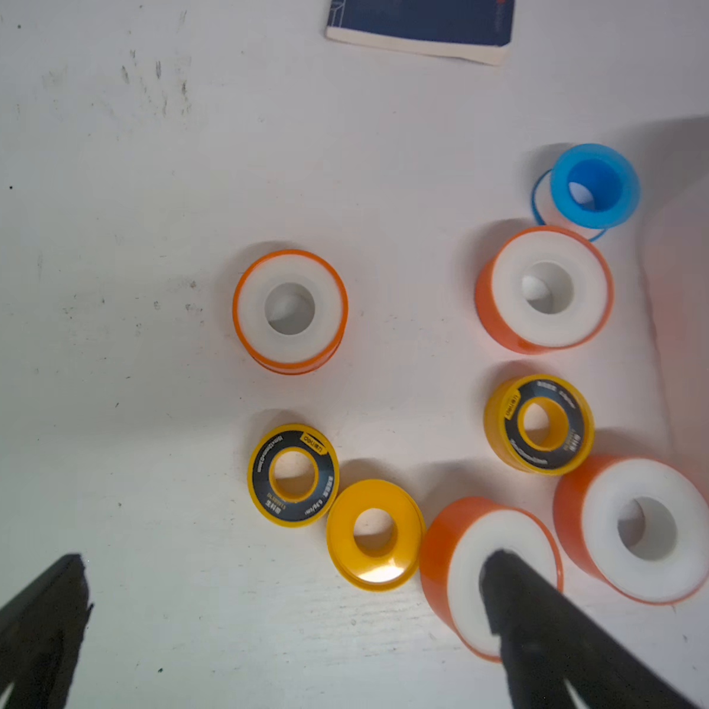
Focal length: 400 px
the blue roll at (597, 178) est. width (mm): 58
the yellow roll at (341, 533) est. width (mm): 53
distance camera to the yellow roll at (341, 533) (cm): 22.5
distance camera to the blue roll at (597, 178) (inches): 10.2
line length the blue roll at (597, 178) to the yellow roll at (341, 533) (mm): 267
